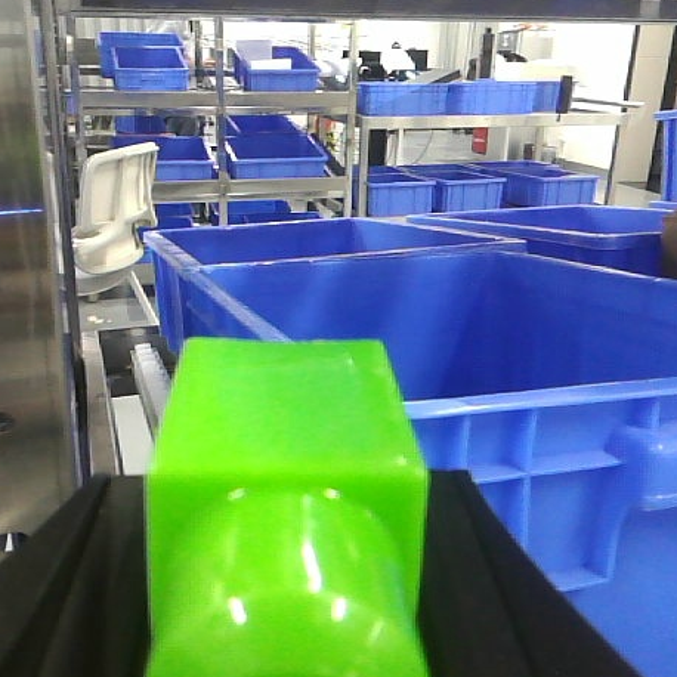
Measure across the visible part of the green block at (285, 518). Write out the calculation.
True size ≈ 3.3 cm
Opposite edges: (147, 518), (424, 518)
Apparent size = 424 − 147 = 277 px
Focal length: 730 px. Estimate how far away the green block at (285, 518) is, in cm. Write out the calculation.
Depth = focal length × true size / apparent size = 730 × 3.3 / 277 = 8.7 cm
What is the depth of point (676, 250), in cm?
73.5
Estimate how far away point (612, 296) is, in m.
0.574
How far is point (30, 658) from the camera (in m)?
0.073
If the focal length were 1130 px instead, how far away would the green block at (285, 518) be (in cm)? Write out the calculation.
Depth = focal length × true size / apparent size = 1130 × 3.3 / 277 = 13.5 cm
